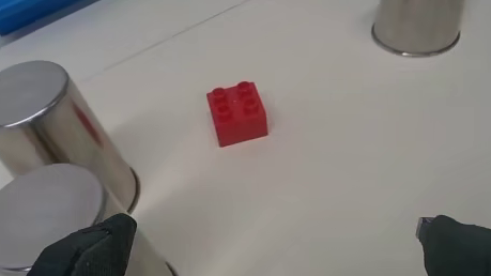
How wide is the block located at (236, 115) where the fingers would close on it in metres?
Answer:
Approximately 0.030 meters.
